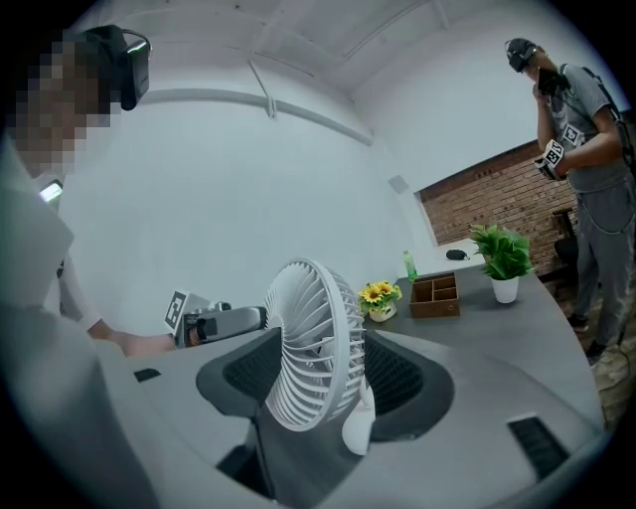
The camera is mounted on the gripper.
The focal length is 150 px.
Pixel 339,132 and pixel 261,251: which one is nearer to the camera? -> Pixel 261,251
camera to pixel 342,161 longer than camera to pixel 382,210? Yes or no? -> No
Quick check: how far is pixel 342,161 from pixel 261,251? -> Approx. 95.3 centimetres
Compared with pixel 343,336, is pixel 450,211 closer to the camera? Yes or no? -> No
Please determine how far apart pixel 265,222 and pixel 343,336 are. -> Approx. 51.1 centimetres
